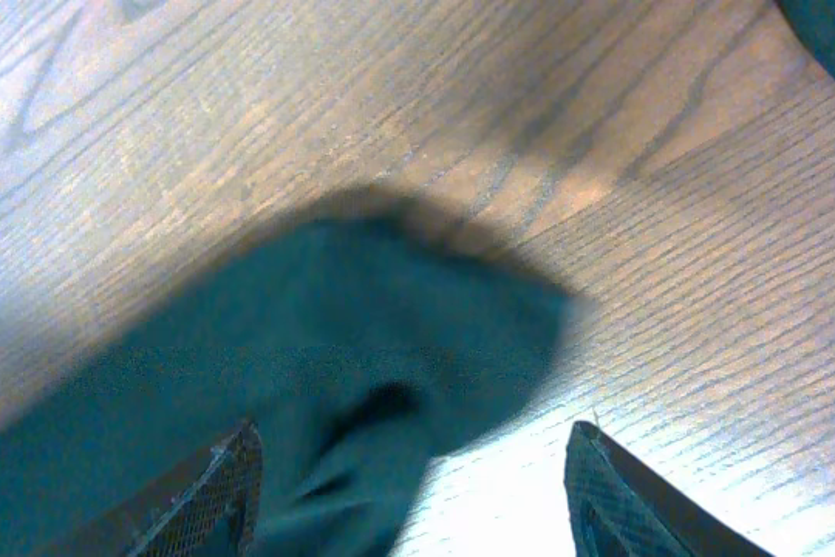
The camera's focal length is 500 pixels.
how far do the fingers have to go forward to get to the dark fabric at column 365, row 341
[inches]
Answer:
5.4 inches.
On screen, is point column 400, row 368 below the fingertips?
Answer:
No.
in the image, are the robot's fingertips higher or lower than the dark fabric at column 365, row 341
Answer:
Lower.
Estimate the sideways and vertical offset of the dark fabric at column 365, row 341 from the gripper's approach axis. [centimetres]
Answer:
Left 2.4 centimetres, down 5.8 centimetres.
